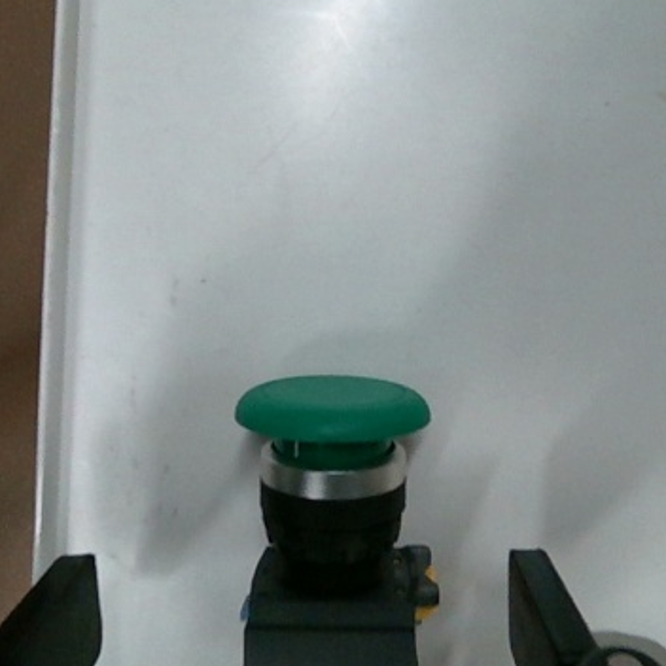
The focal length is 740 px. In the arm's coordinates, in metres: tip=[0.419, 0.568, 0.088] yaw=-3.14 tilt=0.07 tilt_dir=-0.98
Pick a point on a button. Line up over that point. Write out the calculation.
Button: pixel (330, 559)
Spot straight below the gripper: (309, 547)
Error right in the image ≈ 0.005 m
Error up in the image ≈ -0.003 m
Image right, in the arm's axes = (cos(yaw), sin(yaw)) = (cos(-3.14), sin(-3.14)) = (-1.000, -0.002)
Image up, in the arm's axes = (-sin(yaw), cos(yaw)) = (0.002, -1.000)
Move = error right · image right + error up · image up = 0.005 · (-1.000, -0.002) + (-0.003) · (0.002, -1.000) = (-0.005, 0.003) m
Target = tip + move = (0.419, 0.568) + (-0.005, 0.003) = (0.414, 0.571) m
Distance to move = √((-0.005)² + 0.003²) = 0.006 m
Lined up before the move (within 0.02 m)? 0.006 < 0.02, so yes
